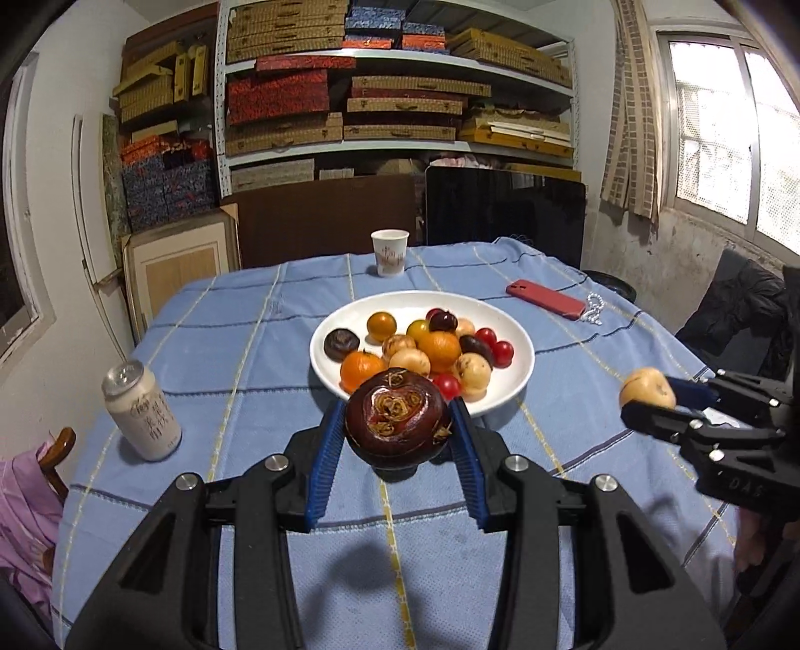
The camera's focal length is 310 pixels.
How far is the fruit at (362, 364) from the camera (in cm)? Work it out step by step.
Actual span: about 4.2 cm
Endpoints: (341, 380), (376, 355)
Span in pixels = sqrt((376 - 341)^2 + (380 - 355)^2) = 43 px
Distance = focal length * actual span / span in pixels = 310 * 4.2 / 43 = 30.3 cm
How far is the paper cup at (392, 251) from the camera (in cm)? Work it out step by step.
Actual span: about 5.9 cm
Endpoints: (375, 254), (405, 249)
Span in pixels = sqrt((405 - 375)^2 + (254 - 249)^2) = 30 px
Distance = focal length * actual span / span in pixels = 310 * 5.9 / 30 = 61.0 cm
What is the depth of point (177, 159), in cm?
109.9
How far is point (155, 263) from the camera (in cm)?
108.1
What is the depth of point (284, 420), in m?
0.288
